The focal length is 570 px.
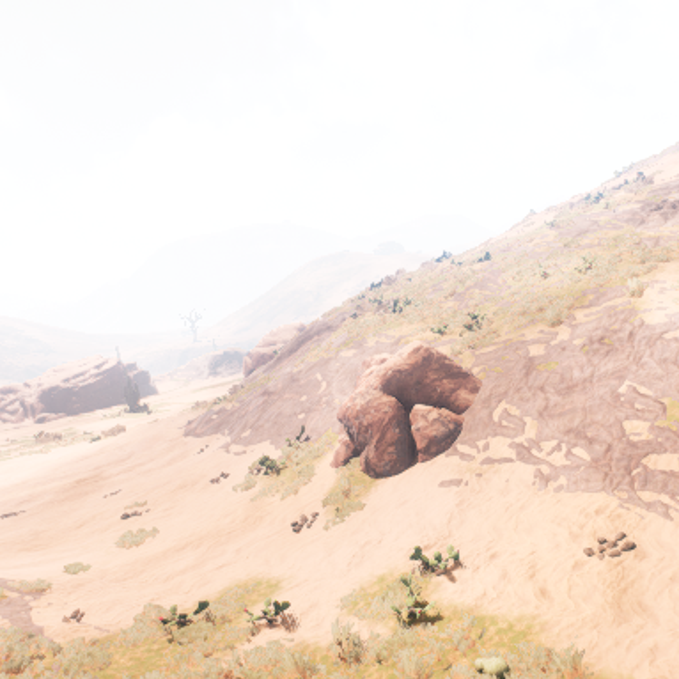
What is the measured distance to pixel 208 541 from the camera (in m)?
13.7

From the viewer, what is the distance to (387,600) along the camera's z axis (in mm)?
8811

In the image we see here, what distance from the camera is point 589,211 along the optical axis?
23744mm

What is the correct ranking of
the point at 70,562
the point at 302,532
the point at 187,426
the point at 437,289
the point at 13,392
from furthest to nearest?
1. the point at 13,392
2. the point at 187,426
3. the point at 437,289
4. the point at 70,562
5. the point at 302,532

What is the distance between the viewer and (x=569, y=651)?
20.0ft

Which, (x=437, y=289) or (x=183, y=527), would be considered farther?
(x=437, y=289)

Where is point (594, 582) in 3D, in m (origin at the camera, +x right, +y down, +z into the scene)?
(3.74, 3.55, 7.82)

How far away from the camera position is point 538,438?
11819mm

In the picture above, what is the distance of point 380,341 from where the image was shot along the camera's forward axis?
2118cm

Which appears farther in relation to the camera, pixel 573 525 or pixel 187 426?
pixel 187 426

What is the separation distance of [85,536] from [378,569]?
9.69m

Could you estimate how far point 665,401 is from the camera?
416 inches

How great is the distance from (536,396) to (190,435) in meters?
19.7

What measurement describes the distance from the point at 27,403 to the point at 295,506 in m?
51.1

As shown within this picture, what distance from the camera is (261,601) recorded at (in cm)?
1000

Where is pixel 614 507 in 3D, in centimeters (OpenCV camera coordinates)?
(476, 291, 921)

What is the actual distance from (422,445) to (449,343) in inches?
222

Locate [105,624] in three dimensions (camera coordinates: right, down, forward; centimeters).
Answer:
(-375, 469, 979)

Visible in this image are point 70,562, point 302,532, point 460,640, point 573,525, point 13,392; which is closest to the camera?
point 460,640

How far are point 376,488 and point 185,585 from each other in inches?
177

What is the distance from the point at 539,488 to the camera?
34.7 feet

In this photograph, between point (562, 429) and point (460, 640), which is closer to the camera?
point (460, 640)

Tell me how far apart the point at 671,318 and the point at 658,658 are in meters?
8.27
